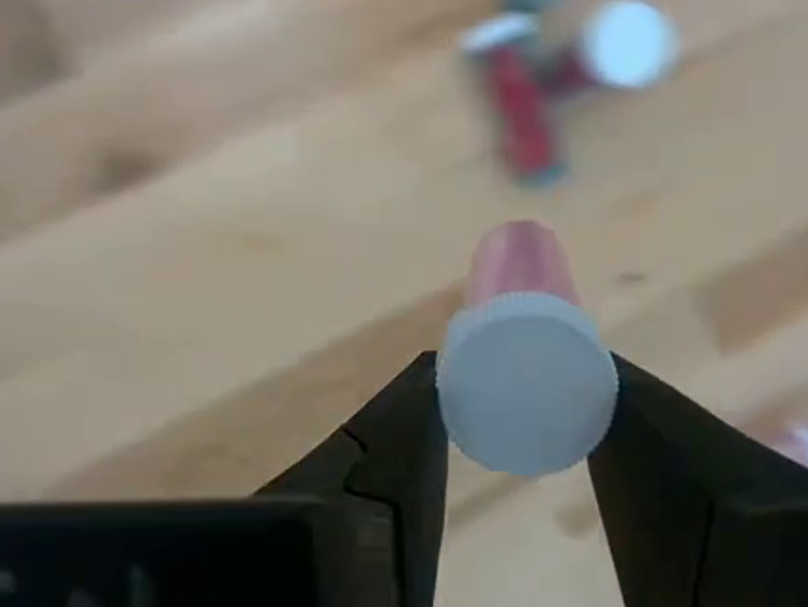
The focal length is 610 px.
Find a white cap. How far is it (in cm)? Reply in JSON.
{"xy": [526, 368], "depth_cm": 8.5}
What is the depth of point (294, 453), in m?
0.252
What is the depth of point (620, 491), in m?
0.082
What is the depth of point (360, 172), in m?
0.242
